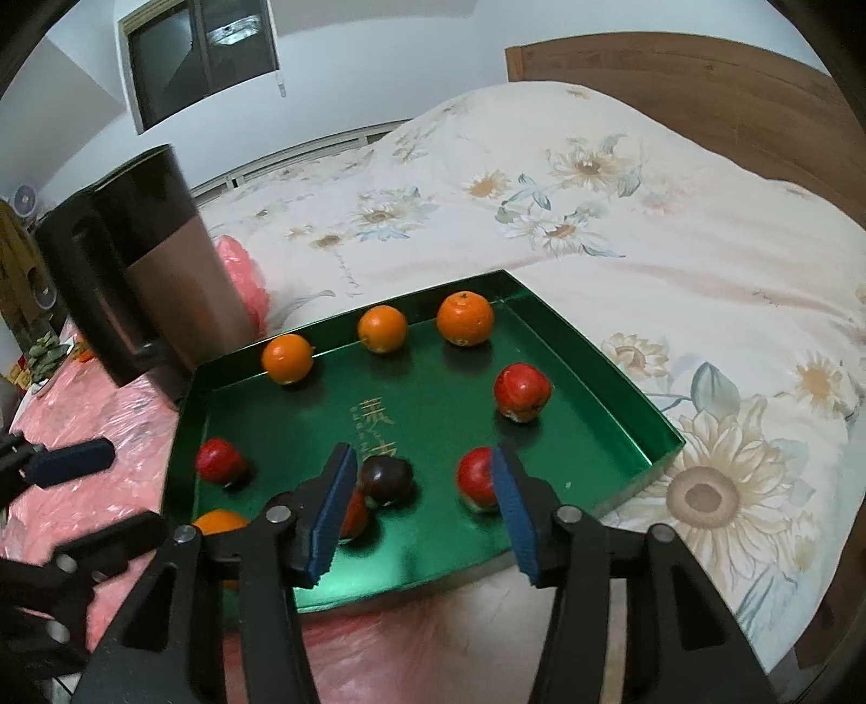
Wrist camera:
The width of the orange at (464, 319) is 4.4 cm.
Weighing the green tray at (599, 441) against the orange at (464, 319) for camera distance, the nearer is the green tray.
